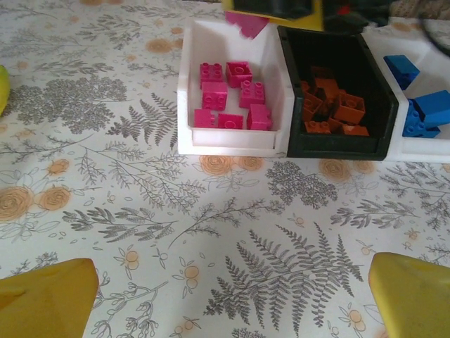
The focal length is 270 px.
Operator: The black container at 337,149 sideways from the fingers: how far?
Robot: Probably 124mm right.
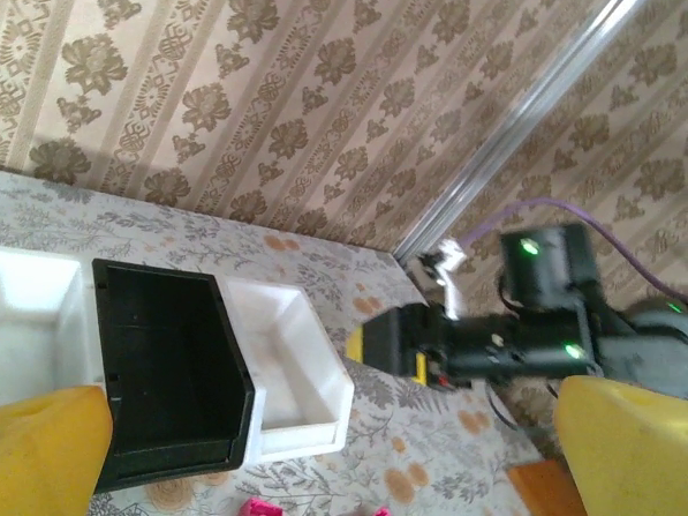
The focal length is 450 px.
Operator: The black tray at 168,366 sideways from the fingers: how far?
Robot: Probably 156mm left.
